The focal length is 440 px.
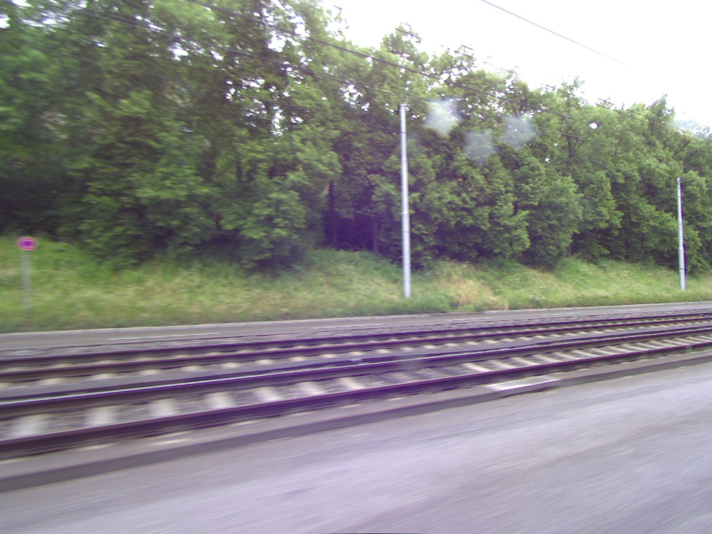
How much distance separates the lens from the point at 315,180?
22.1 meters

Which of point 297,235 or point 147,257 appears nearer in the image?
point 147,257

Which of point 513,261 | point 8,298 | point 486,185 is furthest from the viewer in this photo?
point 513,261

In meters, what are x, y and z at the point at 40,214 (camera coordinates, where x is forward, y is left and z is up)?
(26.24, 18.18, 2.92)

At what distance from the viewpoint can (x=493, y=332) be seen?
1154cm

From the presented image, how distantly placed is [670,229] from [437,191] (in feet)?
91.3

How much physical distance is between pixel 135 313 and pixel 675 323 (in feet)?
61.9

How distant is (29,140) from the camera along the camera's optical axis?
27.7m

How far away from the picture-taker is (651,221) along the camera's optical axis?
39969 mm

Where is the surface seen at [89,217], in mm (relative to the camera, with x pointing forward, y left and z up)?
(19110, 11239, 1990)

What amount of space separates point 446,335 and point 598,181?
32429mm

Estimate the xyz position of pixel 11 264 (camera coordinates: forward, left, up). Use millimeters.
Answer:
(17181, 12974, 90)

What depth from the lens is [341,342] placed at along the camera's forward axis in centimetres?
937

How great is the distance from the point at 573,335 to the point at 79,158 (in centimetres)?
1996

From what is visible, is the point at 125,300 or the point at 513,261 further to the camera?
the point at 513,261

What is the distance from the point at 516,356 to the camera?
8574 mm

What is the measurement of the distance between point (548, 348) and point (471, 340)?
1.87 meters

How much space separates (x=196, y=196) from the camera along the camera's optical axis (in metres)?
21.0

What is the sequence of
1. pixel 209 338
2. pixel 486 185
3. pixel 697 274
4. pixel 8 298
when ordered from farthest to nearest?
pixel 697 274 > pixel 486 185 > pixel 8 298 > pixel 209 338

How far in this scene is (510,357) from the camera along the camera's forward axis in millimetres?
8513

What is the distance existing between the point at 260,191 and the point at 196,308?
6.48m

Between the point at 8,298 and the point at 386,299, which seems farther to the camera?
the point at 386,299

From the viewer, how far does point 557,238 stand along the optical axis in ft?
105
